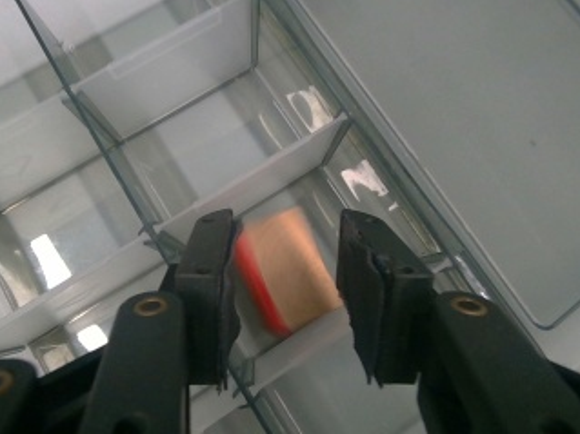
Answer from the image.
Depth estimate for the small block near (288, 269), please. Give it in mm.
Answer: Roughly 101mm.
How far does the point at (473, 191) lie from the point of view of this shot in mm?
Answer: 154mm, roughly.
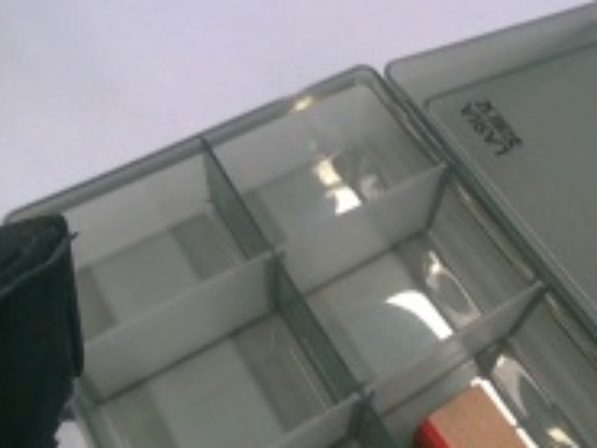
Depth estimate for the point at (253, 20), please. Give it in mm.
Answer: Roughly 310mm.
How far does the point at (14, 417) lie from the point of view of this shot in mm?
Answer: 76mm, roughly.
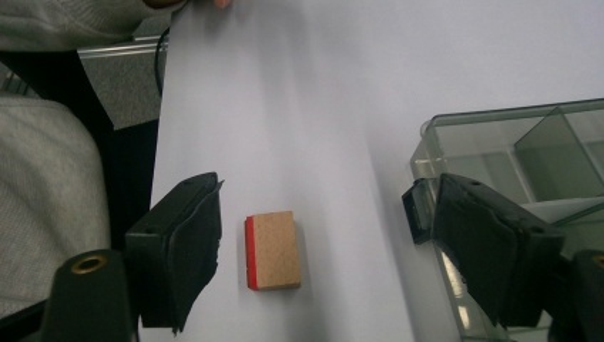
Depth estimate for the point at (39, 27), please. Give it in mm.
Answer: Roughly 226mm.
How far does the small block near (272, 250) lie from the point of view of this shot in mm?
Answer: 147mm, roughly.
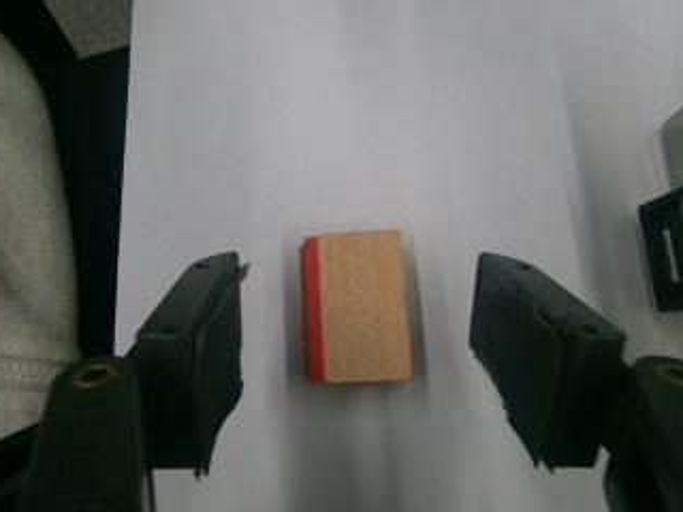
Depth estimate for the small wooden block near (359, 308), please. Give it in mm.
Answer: Roughly 108mm.
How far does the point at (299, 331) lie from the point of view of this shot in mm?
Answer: 125mm, roughly.
